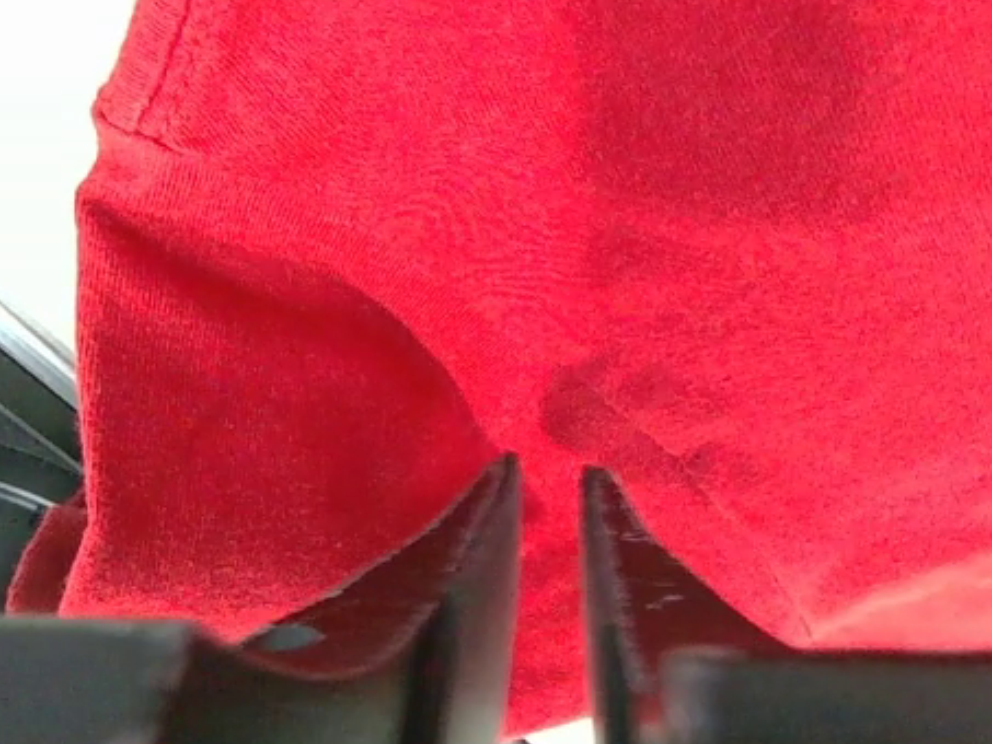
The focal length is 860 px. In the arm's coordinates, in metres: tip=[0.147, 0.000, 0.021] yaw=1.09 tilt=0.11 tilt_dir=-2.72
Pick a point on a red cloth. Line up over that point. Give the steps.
Red cloth: at (822, 189)
Spot straight below the gripper: (560, 412)
Error right in the picture: about 0.037 m
Error up in the picture: about 0.054 m
Picture right, in the arm's axes = (cos(yaw), sin(yaw)) = (cos(1.09), sin(1.09)) = (0.462, 0.887)
Picture up, in the arm's axes = (-sin(yaw), cos(yaw)) = (-0.887, 0.462)
Move = error right * picture right + error up * picture up = 0.037 * (0.462, 0.887) + 0.054 * (-0.887, 0.462) = (-0.031, 0.058) m
Goal = tip + move = (0.147, 0.000) + (-0.031, 0.058) = (0.116, 0.058) m
Distance to move = sqrt((-0.031)^2 + 0.058^2) = 0.066 m
Lined up to begin with (within 0.02 m)? 0.066 >= 0.02, so no
